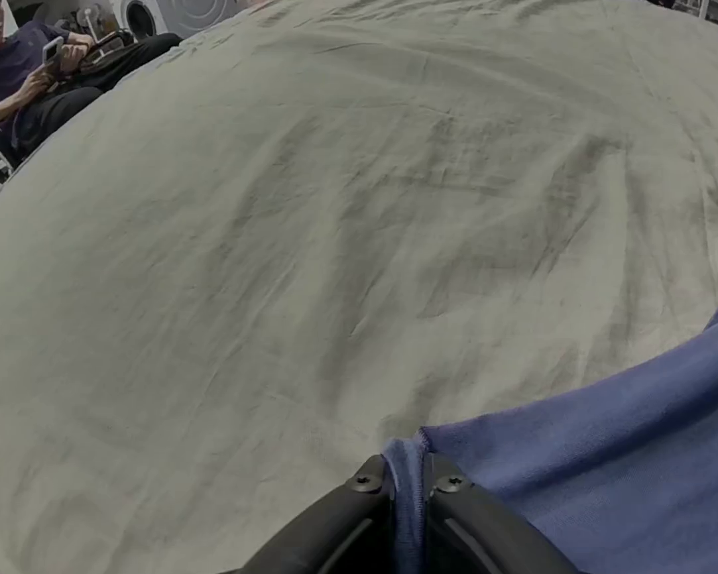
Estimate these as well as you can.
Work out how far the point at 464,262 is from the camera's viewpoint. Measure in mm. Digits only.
165

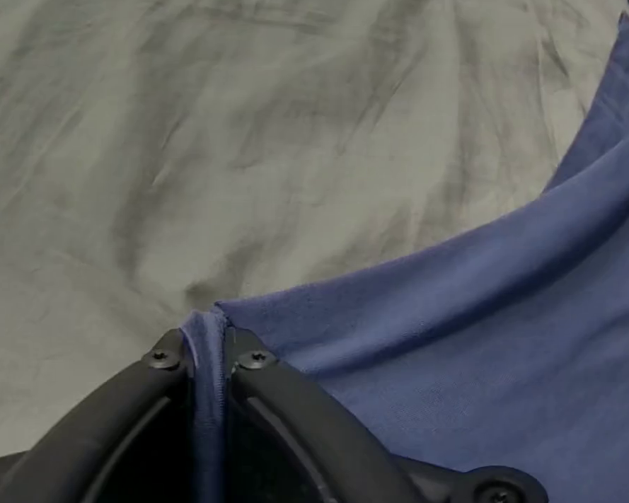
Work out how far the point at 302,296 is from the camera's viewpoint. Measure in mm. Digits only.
121

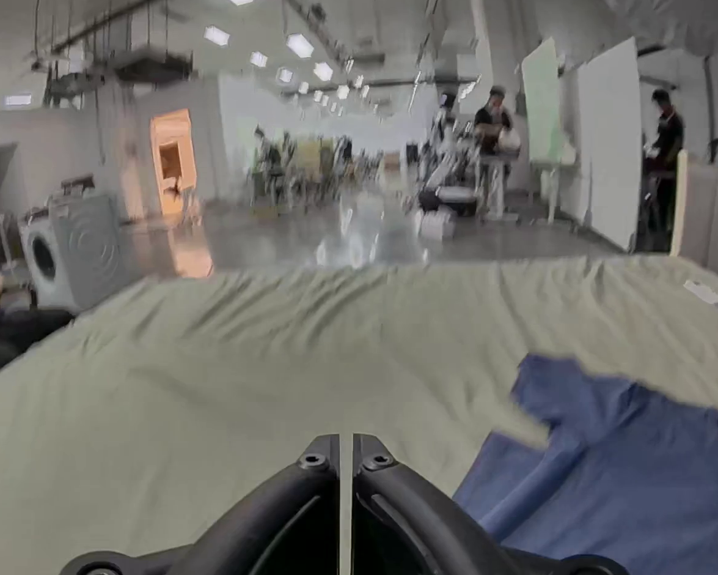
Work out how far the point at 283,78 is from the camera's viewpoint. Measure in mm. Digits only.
6382

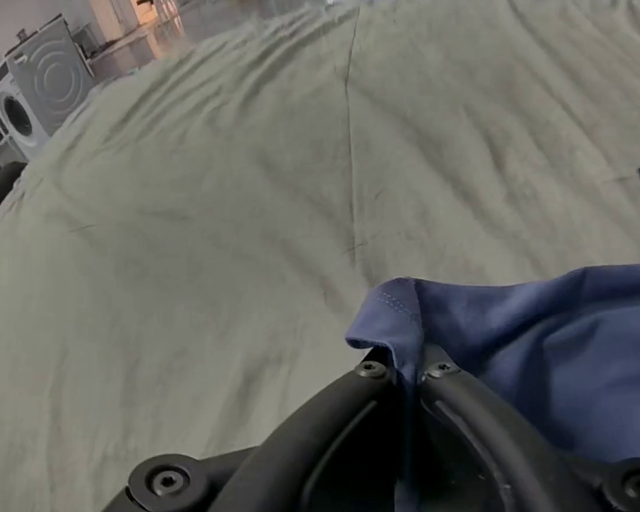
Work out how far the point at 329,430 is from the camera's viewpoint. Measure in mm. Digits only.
72

